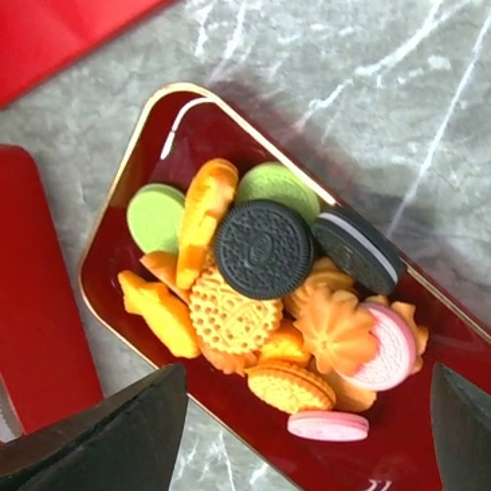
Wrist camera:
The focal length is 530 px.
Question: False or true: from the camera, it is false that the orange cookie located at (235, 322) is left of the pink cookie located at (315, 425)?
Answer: False.

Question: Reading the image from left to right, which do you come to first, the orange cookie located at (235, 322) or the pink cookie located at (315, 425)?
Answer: The orange cookie.

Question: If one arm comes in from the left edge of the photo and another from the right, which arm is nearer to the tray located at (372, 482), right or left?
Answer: Right.

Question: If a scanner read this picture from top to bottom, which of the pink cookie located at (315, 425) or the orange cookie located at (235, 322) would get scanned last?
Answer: The pink cookie.

